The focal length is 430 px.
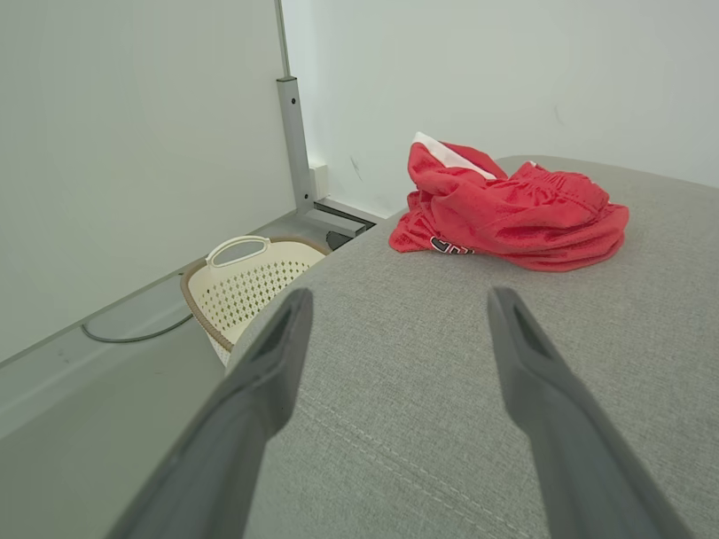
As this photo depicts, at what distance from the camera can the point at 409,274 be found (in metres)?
0.340

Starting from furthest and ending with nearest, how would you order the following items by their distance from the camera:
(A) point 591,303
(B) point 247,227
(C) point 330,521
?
(B) point 247,227 → (A) point 591,303 → (C) point 330,521

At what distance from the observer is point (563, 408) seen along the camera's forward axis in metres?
0.071

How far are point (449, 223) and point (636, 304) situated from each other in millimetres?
145

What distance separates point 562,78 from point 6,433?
1.007 m

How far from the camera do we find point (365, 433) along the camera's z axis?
0.250 meters

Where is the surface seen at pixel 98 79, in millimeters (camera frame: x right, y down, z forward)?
(-379, -278, 658)

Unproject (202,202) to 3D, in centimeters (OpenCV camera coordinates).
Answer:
(-29.9, -12.8, 85.6)

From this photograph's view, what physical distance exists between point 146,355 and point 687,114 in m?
0.949

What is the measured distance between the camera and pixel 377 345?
289 millimetres

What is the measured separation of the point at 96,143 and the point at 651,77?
2.706ft

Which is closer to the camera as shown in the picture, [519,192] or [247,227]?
[519,192]

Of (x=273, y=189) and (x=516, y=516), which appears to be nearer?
(x=516, y=516)

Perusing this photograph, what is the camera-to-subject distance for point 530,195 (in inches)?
12.84

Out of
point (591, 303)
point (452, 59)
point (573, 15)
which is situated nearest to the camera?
point (591, 303)

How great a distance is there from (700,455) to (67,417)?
79.3 cm

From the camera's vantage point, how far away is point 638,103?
0.605 m

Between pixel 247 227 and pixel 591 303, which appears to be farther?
pixel 247 227

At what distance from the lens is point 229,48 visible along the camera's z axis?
80.0cm

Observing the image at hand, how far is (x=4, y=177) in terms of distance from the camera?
60.5cm

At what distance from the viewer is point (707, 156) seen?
571 mm

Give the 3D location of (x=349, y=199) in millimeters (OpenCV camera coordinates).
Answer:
(-21, -170, 1058)

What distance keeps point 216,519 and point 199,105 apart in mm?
842
